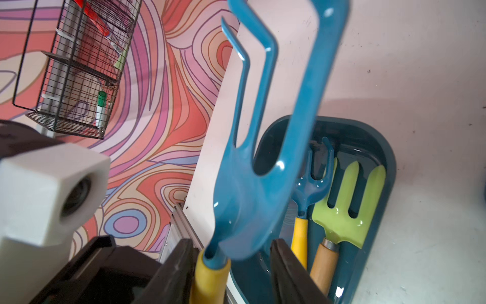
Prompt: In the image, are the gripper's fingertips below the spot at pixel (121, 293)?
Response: no

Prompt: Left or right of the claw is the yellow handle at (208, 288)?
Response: left

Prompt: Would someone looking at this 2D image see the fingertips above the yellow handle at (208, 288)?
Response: yes

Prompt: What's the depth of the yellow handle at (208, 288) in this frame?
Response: 7.7 cm

